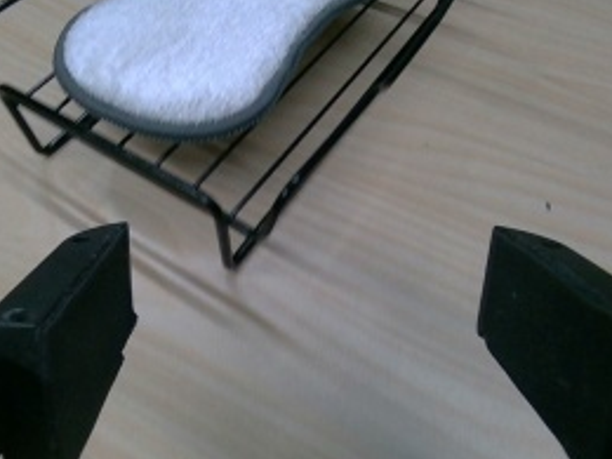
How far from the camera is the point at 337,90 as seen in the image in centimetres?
24.8

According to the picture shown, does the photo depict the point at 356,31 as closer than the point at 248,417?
No

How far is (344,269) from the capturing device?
19.7 cm

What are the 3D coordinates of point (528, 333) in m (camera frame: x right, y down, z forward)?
(0.036, 0.017, 0.088)

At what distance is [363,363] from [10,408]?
12.9 centimetres

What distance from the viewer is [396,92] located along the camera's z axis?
24.8 cm

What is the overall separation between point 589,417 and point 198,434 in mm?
121

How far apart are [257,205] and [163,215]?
0.128ft

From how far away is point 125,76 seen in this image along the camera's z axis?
17.6cm

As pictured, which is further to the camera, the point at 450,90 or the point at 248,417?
the point at 450,90

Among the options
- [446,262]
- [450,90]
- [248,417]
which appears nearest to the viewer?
[248,417]

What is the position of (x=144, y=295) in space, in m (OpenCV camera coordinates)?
(-0.060, 0.025, 0.187)

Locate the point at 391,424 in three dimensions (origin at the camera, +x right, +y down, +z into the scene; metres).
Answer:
(0.027, 0.062, 0.168)

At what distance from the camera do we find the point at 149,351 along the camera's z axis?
6.93 inches

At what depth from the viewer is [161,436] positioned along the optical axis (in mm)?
162

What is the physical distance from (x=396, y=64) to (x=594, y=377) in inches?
8.24

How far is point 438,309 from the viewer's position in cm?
19.0

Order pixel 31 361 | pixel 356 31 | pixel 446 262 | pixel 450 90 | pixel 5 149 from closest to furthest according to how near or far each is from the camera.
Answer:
1. pixel 31 361
2. pixel 446 262
3. pixel 5 149
4. pixel 450 90
5. pixel 356 31

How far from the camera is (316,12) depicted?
20.2 centimetres

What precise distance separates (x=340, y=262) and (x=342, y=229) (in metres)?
0.015

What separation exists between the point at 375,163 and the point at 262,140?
0.051m

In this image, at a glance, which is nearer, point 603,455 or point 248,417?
point 603,455

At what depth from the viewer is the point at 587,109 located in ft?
0.810
